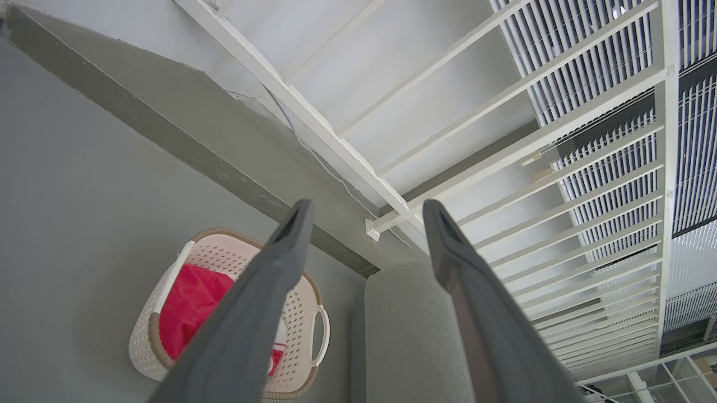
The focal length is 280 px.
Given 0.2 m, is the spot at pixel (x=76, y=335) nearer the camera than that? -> no
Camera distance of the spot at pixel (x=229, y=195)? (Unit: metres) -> 0.670 m
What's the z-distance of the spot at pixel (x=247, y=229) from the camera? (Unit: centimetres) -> 66.4 cm
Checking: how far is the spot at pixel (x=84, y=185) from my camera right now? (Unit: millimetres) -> 434 mm
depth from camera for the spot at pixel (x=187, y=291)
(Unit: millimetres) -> 408 mm
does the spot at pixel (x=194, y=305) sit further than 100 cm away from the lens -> no
